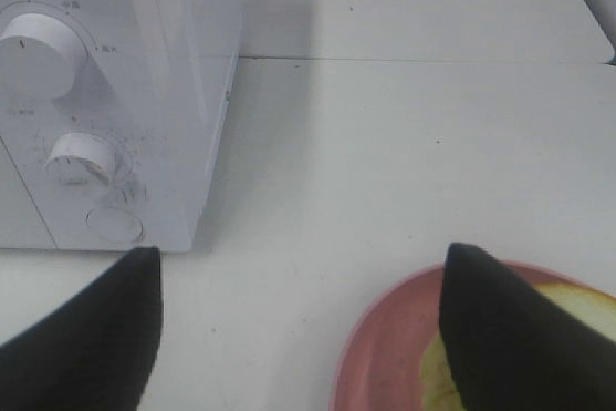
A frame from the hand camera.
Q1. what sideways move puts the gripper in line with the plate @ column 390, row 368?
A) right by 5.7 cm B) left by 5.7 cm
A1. A

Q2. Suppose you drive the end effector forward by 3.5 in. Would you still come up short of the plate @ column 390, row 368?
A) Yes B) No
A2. A

